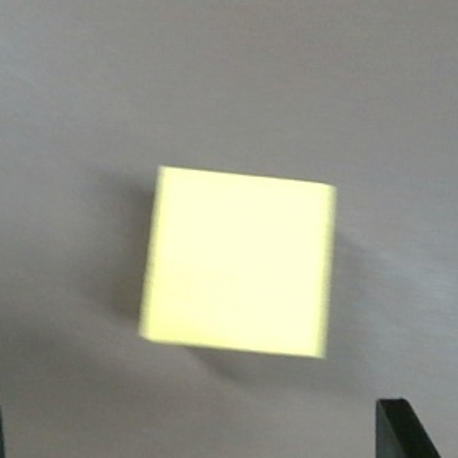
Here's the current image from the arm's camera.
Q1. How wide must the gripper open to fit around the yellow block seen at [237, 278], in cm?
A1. 6.2 cm

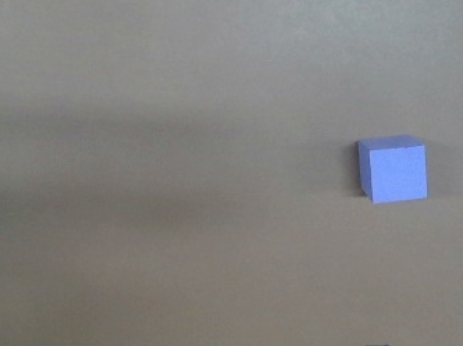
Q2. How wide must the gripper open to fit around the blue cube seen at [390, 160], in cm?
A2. 6.9 cm

